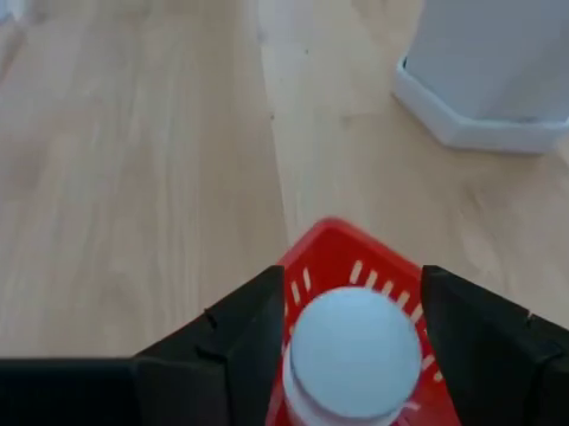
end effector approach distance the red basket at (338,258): 3.5 cm
